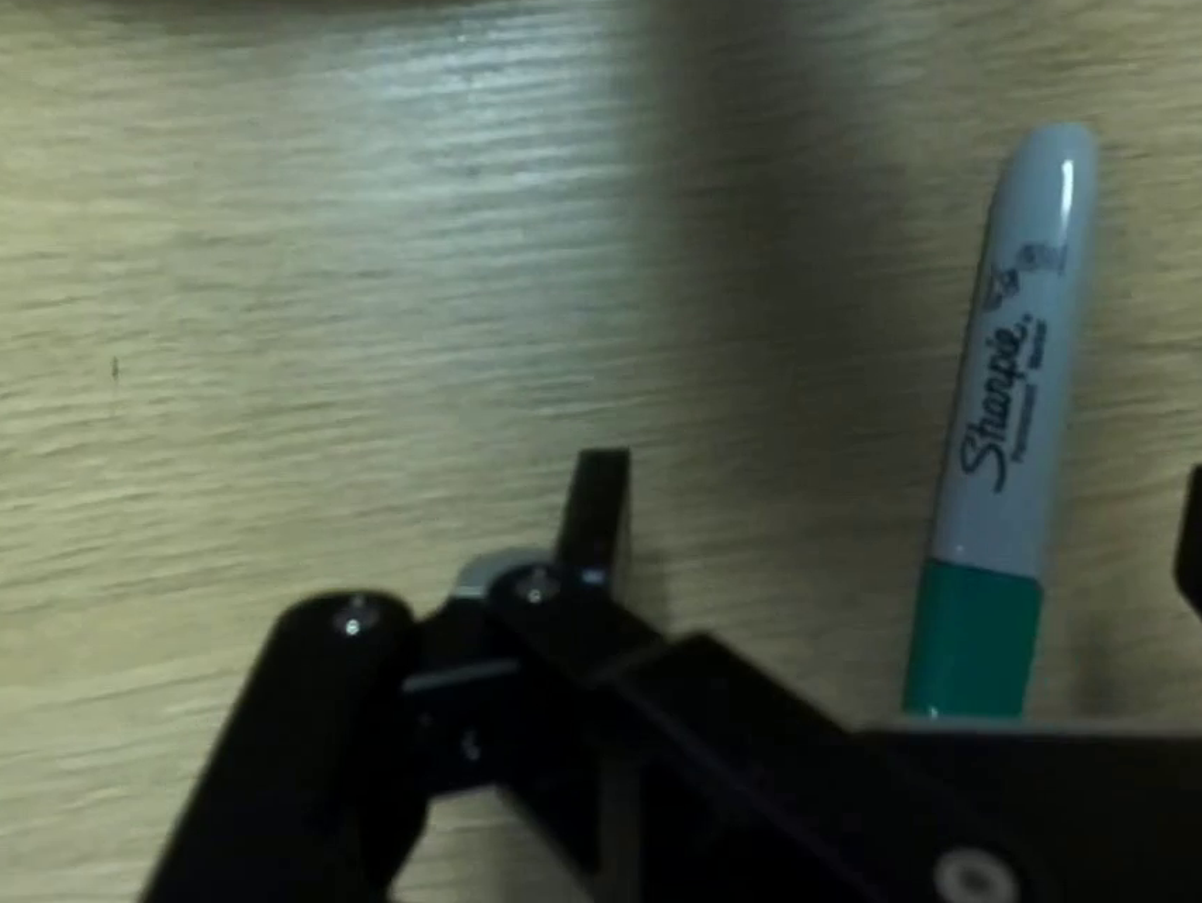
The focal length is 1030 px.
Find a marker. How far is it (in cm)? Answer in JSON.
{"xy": [1005, 433], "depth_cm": 19.2}
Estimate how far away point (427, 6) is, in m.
0.207
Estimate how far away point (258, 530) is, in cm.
19.9
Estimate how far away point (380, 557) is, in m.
0.200
